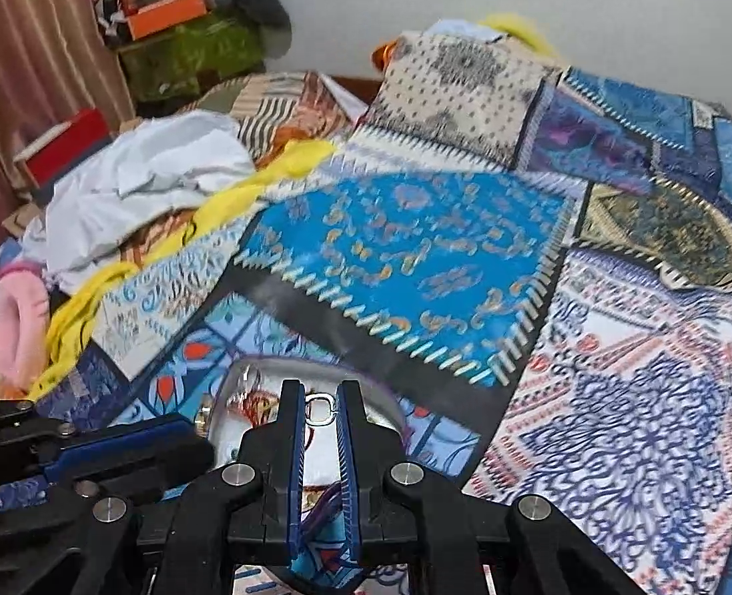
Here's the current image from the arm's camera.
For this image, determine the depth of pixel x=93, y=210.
23.3 inches
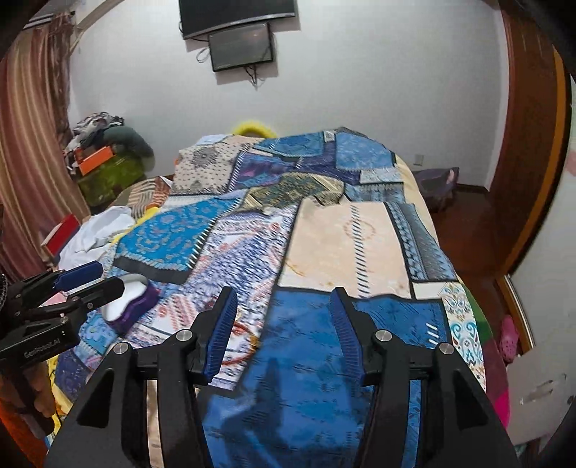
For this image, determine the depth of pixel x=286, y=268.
11.0 inches
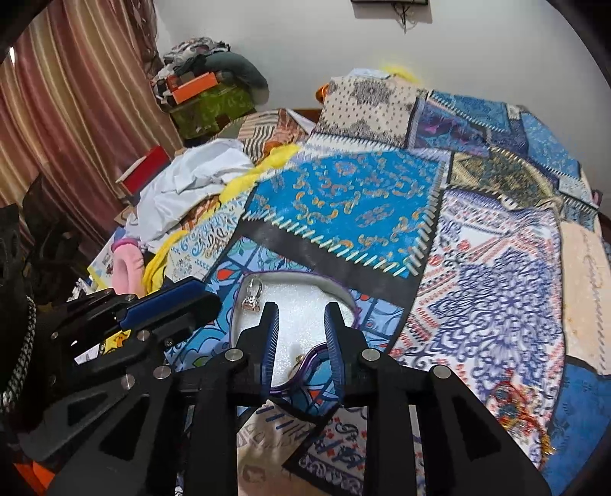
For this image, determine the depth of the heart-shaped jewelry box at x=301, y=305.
7.3 inches
